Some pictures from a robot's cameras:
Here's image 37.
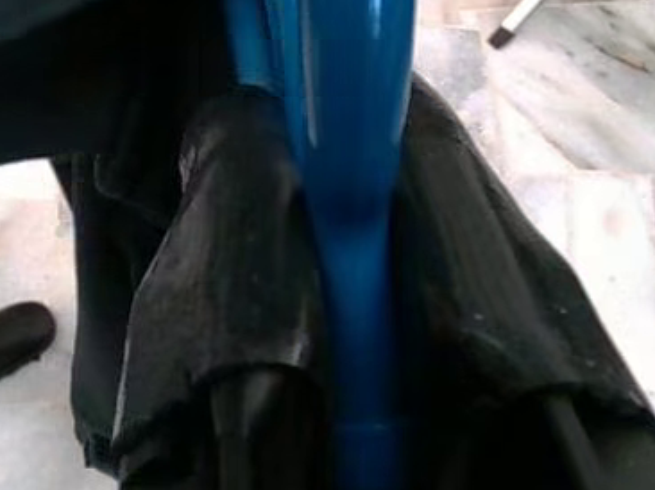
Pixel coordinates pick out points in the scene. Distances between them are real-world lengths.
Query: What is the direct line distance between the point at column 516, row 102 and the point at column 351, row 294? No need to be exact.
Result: Approximately 1025 mm.
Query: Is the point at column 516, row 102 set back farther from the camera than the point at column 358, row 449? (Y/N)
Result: Y
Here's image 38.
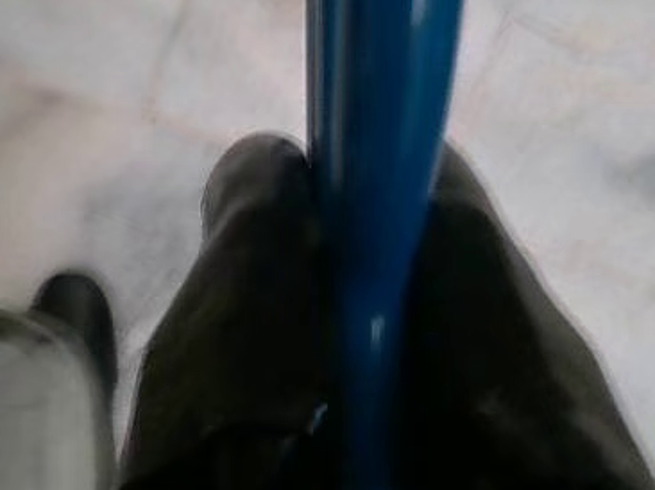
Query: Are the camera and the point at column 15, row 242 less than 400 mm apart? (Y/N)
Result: N
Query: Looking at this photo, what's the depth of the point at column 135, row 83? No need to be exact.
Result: I'd say 573 mm.
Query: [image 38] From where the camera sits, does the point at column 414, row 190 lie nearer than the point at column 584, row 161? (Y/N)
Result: Y
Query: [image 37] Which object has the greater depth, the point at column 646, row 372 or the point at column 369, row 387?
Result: The point at column 646, row 372 is the more distant one.
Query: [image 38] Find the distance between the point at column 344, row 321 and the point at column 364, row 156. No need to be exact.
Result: I get 15 mm.
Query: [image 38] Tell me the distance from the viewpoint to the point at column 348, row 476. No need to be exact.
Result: Close to 65 mm.
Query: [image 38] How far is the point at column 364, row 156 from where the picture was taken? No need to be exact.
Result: About 61 mm.
